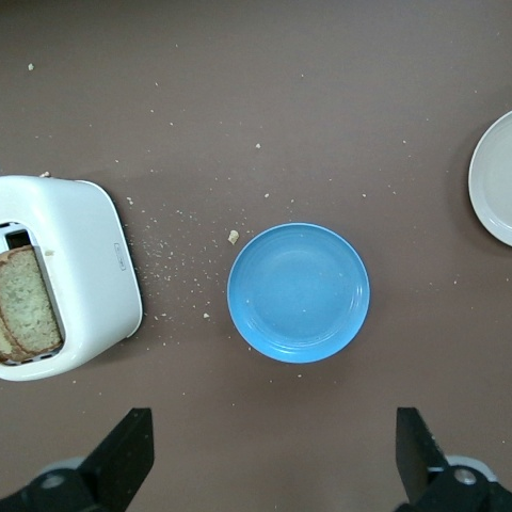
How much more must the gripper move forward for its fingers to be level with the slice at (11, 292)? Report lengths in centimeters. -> approximately 22.9cm
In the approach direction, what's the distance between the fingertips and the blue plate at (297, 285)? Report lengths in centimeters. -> approximately 42.6cm
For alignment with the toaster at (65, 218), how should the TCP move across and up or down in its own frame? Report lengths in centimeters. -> left 25.0cm; up 8.3cm
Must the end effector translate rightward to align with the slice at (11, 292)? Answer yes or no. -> no
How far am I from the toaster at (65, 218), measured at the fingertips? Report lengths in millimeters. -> approximately 395mm
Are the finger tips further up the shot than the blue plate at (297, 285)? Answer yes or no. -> no
